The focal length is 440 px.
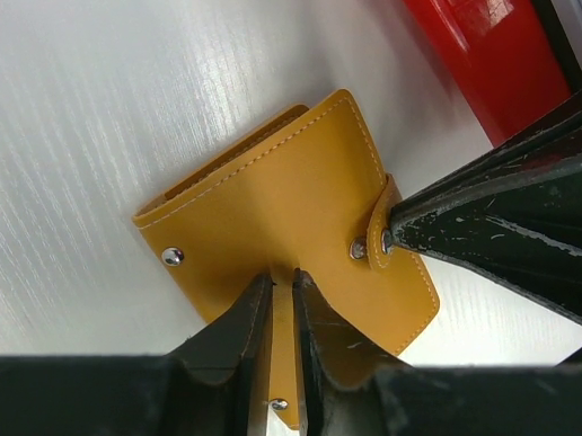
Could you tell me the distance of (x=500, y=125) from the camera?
15.8cm

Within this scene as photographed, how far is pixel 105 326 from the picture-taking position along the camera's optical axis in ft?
0.457

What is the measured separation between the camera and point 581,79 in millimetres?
144

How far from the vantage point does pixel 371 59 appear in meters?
0.164

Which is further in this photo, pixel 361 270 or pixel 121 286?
pixel 361 270

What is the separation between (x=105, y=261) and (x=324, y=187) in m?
0.075

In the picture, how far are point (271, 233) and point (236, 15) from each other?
70 millimetres

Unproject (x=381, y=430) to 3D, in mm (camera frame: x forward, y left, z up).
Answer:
(35, -7, -17)

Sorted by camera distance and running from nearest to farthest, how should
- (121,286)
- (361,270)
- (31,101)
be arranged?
(31,101) < (121,286) < (361,270)

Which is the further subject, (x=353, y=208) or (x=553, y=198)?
(x=353, y=208)

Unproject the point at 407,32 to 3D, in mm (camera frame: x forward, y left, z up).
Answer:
(169, -44, 71)

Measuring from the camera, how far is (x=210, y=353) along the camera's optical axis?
79 mm

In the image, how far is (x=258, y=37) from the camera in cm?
14.4

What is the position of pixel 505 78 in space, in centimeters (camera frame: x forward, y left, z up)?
(14.8, -7.1, 4.6)

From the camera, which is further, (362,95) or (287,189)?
(362,95)

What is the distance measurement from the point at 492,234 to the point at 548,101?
0.053 metres

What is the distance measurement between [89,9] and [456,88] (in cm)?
14.0

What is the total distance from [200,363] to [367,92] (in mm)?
125

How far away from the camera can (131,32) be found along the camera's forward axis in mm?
127

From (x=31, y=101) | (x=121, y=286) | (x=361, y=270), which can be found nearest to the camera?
(x=31, y=101)

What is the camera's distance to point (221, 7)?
13.7 cm

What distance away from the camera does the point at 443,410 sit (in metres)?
0.032

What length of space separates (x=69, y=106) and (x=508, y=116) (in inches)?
5.62
